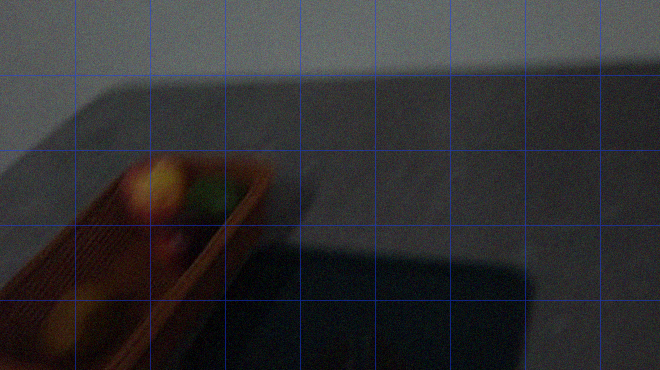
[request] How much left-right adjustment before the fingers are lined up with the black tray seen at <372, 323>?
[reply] 1.3 centimeters to the right.
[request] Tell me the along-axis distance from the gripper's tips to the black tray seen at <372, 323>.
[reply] 30.9 centimeters.
